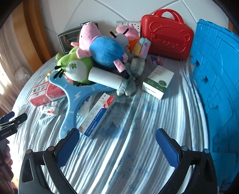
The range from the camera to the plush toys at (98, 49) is 230 millimeters.
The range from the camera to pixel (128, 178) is 157 millimeters.
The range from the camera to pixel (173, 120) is 232 millimeters.
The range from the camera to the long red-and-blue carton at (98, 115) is 236 millimeters.
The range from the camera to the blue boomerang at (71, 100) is 251 millimeters.
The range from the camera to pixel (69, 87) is 265 millimeters.
